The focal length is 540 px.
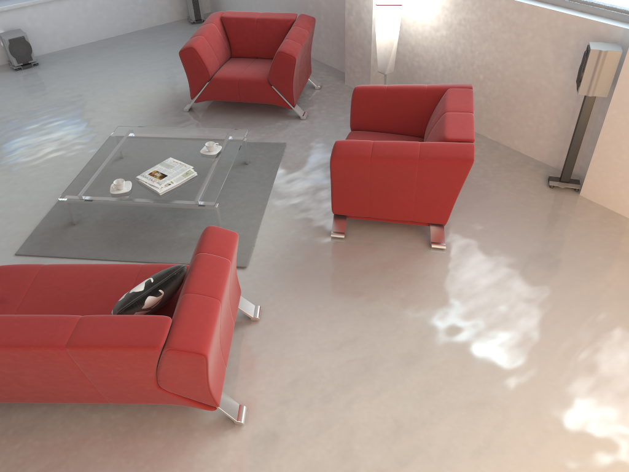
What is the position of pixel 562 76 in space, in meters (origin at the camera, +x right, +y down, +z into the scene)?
(1.90, -1.22, 4.16)

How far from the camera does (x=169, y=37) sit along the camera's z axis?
7.32m

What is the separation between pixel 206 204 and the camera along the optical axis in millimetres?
3809

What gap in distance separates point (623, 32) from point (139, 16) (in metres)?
6.14

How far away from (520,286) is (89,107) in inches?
182

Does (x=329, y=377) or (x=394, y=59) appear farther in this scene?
(x=394, y=59)

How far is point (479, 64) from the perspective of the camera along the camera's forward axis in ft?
15.5

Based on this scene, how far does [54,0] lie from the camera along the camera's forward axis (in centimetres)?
673

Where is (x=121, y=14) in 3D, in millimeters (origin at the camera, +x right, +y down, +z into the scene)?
(-2599, -2989, 7353)

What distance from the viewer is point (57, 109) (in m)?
5.73

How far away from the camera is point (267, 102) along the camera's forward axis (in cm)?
529

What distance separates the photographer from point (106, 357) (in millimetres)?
2331

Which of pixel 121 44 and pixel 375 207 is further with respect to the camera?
pixel 121 44

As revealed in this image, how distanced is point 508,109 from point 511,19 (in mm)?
739

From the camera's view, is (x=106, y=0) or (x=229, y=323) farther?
(x=106, y=0)

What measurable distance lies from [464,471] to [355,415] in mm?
582

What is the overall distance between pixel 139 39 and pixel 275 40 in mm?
2687

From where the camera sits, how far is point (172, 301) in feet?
9.71

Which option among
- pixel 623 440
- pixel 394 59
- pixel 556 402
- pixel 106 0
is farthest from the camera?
pixel 106 0

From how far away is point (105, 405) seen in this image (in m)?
2.91

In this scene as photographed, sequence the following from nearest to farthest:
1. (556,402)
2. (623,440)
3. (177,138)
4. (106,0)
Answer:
(623,440)
(556,402)
(177,138)
(106,0)

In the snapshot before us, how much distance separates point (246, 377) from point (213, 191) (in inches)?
58.0

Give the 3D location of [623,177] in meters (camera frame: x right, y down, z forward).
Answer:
(2.21, -0.42, 3.91)
